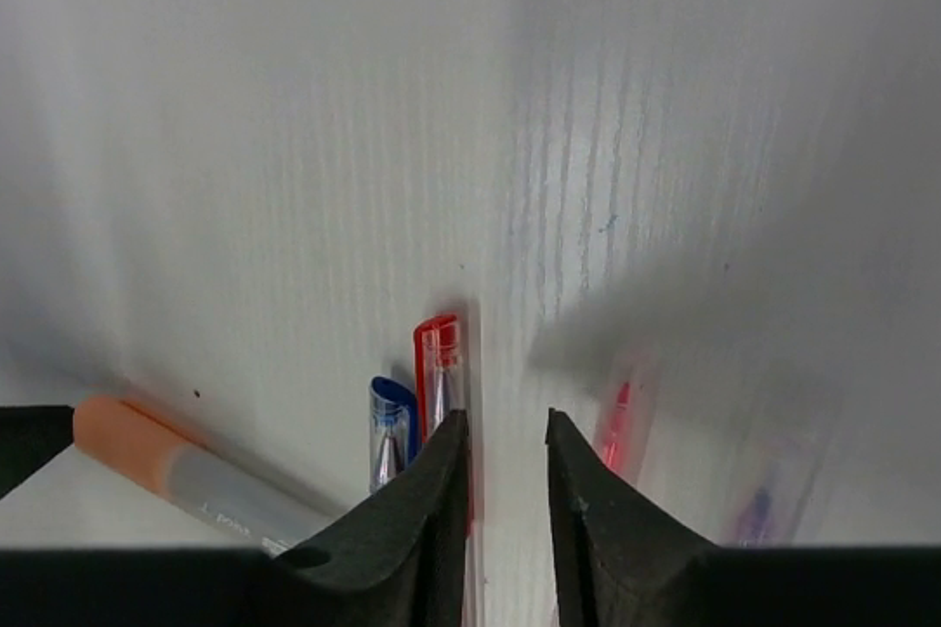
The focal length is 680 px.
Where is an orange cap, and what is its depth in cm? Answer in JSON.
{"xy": [120, 436], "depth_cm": 23.1}
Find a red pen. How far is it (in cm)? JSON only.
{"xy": [629, 410], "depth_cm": 15.5}
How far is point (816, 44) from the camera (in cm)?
11.4
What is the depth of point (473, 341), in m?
0.167
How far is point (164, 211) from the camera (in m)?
0.199
